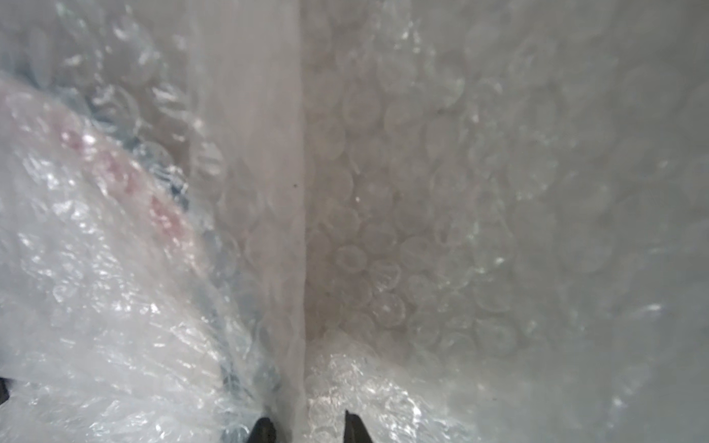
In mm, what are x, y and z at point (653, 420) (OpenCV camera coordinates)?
(84, 53, 109)

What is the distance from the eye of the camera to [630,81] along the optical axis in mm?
86

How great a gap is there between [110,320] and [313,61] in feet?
0.31

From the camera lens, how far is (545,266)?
9.9 cm

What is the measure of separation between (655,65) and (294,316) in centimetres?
10.7

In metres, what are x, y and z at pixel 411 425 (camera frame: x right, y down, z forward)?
(0.018, 0.064, 0.118)

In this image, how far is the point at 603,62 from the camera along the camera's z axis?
85 millimetres

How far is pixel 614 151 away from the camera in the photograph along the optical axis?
90mm

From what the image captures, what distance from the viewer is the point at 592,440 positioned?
113 millimetres

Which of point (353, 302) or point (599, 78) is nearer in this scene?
point (599, 78)

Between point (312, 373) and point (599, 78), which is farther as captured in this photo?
point (312, 373)

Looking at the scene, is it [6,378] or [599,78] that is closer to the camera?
[599,78]

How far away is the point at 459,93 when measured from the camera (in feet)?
0.29

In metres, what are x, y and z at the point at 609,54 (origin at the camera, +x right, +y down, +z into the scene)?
(0.056, -0.035, 0.085)

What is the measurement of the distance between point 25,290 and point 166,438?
0.221 feet

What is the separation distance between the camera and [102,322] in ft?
0.32

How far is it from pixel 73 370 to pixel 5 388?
0.04m

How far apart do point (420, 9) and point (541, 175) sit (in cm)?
4.8

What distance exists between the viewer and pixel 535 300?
0.10 meters

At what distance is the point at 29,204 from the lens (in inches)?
3.22

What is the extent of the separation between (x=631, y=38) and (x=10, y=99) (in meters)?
0.15
